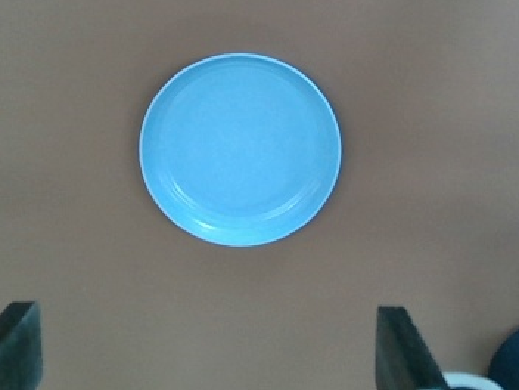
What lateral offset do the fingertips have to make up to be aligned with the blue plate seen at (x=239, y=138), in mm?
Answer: right: 3
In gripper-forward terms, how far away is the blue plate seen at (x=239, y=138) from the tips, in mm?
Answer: 416
